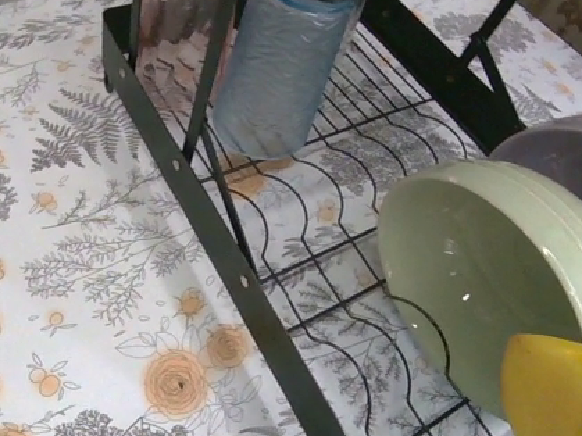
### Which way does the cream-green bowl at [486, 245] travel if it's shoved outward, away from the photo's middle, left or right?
Right.

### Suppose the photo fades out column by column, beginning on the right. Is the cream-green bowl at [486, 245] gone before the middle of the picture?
Yes.

